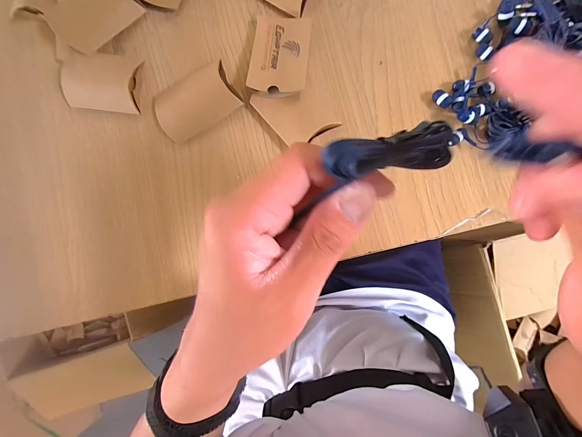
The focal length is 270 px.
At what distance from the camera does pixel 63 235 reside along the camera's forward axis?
298mm

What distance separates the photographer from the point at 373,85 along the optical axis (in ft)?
0.929

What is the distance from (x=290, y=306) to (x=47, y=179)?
0.333m

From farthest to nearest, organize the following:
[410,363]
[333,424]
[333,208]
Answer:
[410,363], [333,424], [333,208]

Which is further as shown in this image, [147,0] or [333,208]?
[147,0]

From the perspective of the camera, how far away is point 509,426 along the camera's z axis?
0.593 ft

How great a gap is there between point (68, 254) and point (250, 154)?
0.224 metres

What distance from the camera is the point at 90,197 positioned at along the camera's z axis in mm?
300

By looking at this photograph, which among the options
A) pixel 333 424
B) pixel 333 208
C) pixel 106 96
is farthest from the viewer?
pixel 106 96

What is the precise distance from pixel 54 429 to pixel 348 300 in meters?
1.057

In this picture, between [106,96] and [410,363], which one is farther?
[410,363]

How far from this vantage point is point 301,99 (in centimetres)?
27.7

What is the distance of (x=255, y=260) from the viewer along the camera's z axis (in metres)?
0.114

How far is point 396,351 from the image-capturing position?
371 mm

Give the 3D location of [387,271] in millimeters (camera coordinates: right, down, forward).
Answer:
(165, 90, 467)

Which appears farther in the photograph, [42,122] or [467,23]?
[42,122]

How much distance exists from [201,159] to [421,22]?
269 millimetres

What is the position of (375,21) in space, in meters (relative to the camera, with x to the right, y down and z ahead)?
(0.088, -0.206, 0.285)

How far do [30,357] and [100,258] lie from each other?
0.834m

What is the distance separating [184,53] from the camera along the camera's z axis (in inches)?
11.87

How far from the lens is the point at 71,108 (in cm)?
30.7

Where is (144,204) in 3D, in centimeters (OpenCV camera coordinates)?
(-15.9, -1.5, 29.6)

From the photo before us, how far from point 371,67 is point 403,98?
46mm
